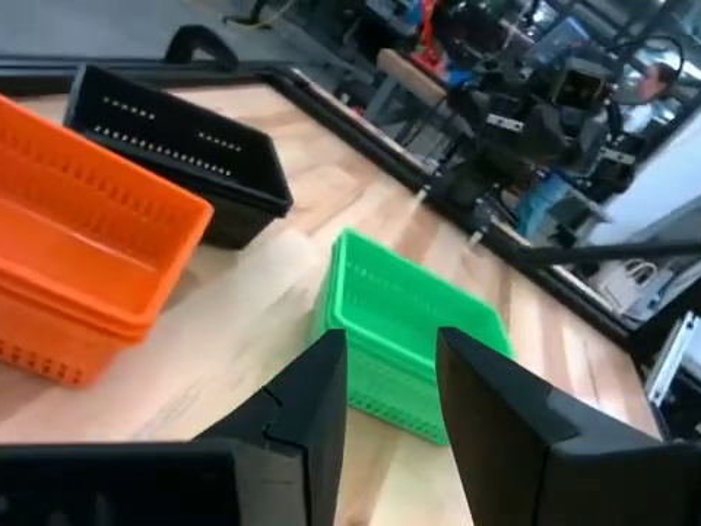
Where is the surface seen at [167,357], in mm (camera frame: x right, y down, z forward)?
(-108, 56, 277)

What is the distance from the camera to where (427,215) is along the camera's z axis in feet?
2.318

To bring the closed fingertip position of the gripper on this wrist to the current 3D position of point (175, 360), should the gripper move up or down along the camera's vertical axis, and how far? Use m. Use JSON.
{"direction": "down", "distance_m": 0.037}

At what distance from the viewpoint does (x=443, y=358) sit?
0.099 m

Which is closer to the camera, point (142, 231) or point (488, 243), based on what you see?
point (142, 231)

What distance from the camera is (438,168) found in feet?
2.721

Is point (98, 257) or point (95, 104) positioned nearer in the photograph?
point (98, 257)

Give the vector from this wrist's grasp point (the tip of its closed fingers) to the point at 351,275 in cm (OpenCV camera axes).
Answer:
(-0.9, -1.0, 27.4)

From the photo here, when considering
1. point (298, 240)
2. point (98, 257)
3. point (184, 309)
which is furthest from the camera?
point (298, 240)

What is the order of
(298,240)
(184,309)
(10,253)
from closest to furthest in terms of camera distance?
(10,253), (184,309), (298,240)

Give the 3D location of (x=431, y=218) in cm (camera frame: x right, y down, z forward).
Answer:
(12.2, -6.7, 71.3)

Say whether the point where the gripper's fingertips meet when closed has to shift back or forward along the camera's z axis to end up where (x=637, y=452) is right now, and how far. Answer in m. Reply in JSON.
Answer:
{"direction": "back", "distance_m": 0.066}

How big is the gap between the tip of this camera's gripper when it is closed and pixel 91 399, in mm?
193

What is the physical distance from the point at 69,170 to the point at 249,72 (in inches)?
19.37

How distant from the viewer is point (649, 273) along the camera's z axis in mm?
2175

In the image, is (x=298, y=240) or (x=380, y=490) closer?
(x=380, y=490)

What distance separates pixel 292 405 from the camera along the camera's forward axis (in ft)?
0.224

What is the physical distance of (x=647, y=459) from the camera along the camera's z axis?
42 millimetres

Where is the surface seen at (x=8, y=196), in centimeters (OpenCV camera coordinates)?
(-20.1, -3.9, 27.4)

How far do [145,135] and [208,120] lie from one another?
54mm

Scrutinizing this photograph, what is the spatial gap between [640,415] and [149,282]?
60.2 cm

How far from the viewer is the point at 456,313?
1.323 ft

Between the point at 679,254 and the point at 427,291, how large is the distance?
19.97 inches

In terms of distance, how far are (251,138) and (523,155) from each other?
31.7 cm

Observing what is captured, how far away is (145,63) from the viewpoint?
1.759 ft

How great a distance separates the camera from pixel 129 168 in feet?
0.885

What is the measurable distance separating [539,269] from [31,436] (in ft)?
2.312
